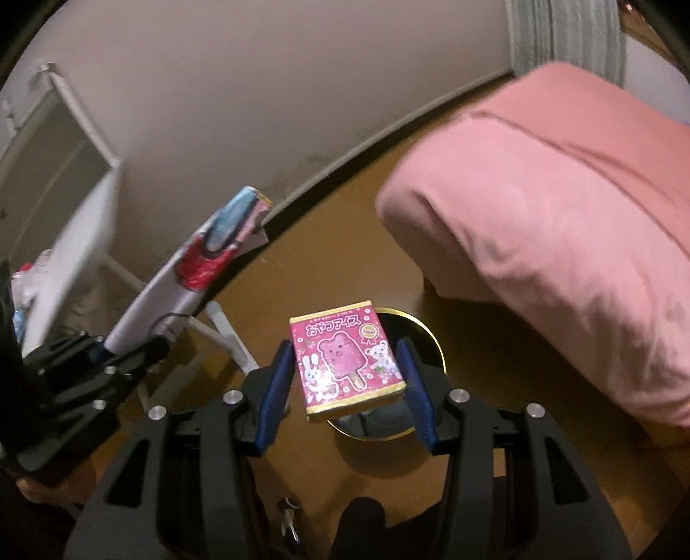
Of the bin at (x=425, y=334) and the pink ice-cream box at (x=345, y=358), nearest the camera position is the pink ice-cream box.
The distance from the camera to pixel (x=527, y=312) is 0.290 m.
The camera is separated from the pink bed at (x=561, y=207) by 0.282 m.
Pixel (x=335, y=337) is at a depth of 0.106 m.
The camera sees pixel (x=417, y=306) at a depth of 0.700 m.
